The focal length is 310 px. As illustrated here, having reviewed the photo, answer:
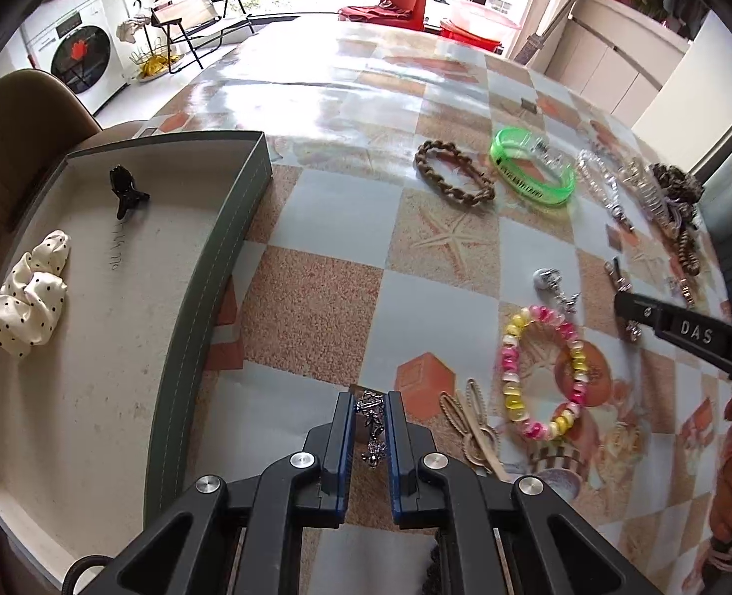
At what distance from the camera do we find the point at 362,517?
11.3 centimetres

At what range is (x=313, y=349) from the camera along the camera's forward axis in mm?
143

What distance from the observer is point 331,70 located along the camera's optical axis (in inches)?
9.91

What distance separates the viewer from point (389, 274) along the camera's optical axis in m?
0.162

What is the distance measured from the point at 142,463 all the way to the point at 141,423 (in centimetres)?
2.1

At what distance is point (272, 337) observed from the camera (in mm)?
144

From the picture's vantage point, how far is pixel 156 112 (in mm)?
221

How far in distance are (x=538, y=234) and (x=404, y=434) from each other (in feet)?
0.560

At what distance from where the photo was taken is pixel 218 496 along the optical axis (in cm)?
5.4

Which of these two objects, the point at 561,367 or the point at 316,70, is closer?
the point at 561,367

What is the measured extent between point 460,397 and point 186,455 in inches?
5.46

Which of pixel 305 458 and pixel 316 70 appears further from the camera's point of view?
pixel 316 70

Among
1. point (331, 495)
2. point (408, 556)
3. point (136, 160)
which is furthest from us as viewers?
point (136, 160)

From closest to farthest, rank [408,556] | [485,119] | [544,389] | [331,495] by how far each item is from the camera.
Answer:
[331,495] < [408,556] < [544,389] < [485,119]

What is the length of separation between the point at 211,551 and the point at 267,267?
0.451 feet

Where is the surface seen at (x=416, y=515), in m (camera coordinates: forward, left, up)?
(0.059, -0.012, -0.051)

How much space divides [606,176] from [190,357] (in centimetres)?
38.8

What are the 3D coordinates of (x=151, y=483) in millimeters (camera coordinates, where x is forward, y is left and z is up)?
(81, 85, -70)

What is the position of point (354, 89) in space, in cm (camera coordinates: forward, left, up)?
(23.8, 1.1, 19.3)

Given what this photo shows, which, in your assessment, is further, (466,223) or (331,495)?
(466,223)

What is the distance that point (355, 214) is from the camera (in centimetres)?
17.7

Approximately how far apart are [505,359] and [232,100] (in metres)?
0.304

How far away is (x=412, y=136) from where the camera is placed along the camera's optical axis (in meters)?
0.214
